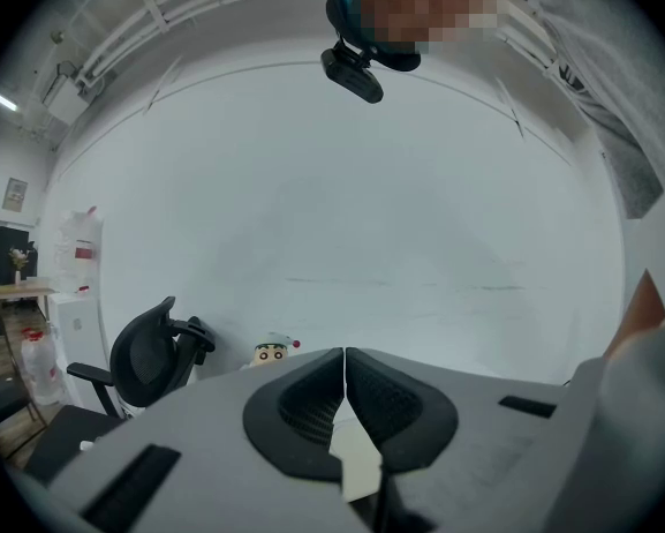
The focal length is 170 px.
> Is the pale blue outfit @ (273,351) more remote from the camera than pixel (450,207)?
nope
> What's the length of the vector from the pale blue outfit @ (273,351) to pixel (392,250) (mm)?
444
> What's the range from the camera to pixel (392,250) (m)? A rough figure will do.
0.54
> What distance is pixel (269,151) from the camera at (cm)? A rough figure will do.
55
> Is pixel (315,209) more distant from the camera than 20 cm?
yep
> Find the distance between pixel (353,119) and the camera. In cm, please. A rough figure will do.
56
